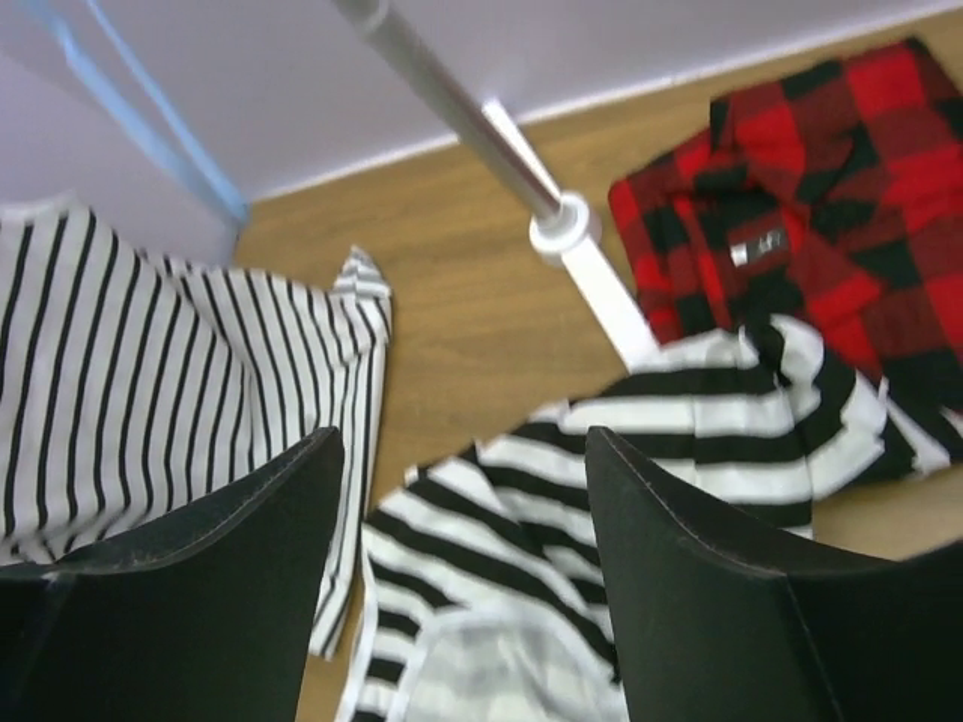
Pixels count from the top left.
In which direction and by how much should the end effector translate sideways to align with the red plaid shirt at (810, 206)?
22.0 centimeters to the right
The pole sits on which side of the fingers, left or right?
Left
Determine the axial distance between the fingertips and the pole.
26.1 centimeters
From where this photo was taken, how far away is the red plaid shirt?
38.2 centimeters
